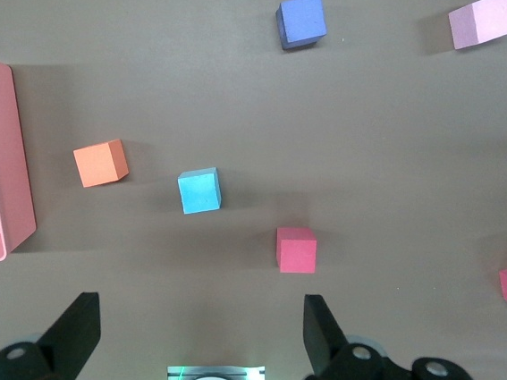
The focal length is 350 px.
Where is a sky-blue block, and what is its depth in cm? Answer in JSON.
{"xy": [199, 190], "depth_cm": 55.0}
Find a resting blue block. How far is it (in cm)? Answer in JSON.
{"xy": [300, 21], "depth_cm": 50.4}
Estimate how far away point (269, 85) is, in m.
0.580
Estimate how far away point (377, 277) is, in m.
0.640
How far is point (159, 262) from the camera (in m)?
0.646
